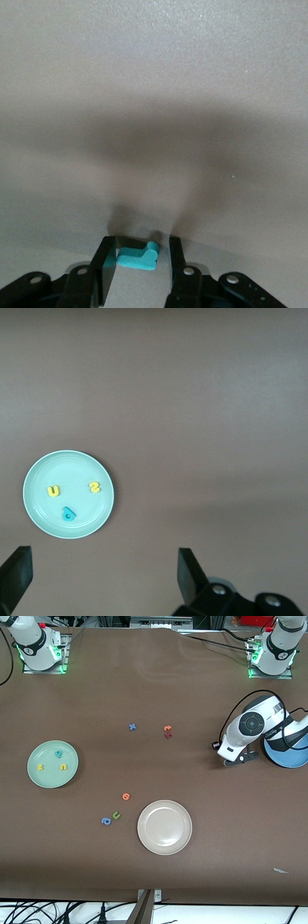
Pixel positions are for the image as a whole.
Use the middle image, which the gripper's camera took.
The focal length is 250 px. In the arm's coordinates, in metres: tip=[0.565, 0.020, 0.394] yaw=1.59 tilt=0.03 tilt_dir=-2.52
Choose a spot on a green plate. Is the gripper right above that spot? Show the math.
Green plate: pixel (39, 501)
Where the gripper would land: (119, 473)
Gap right in the picture ≈ -0.182 m
Gap up in the picture ≈ -0.063 m
Picture right, in the arm's axes = (cos(yaw), sin(yaw)) = (cos(1.59), sin(1.59)) = (-0.019, 1.000)
Picture up, in the arm's axes = (-sin(yaw), cos(yaw)) = (-1.000, -0.019)
Move = gap right × picture right + gap up × picture up = -0.182 × (-0.019, 1.000) + (-0.063) × (-1.000, -0.019) = (0.066, -0.181) m
New position = tip + move = (0.565, 0.020) + (0.066, -0.181) = (0.631, -0.161) m
Distance to move = √(0.066² + (-0.181)²) = 0.193 m
Lined up (within 0.02 m)? 0.193 ≥ 0.02, so no
